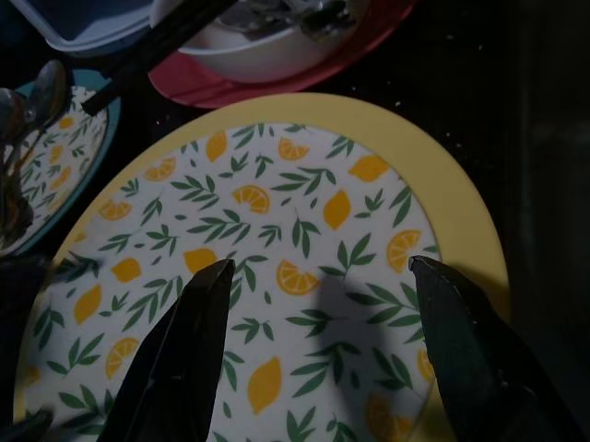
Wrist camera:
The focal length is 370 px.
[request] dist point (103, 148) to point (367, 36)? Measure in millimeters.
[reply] 174 millimeters
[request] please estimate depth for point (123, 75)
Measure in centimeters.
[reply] 19.3 centimeters
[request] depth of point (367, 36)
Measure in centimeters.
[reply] 20.1 centimeters
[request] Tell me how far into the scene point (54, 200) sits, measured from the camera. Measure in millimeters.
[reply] 251 millimeters
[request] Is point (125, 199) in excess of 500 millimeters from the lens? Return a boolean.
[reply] false
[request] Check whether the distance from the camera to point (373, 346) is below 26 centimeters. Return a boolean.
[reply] true
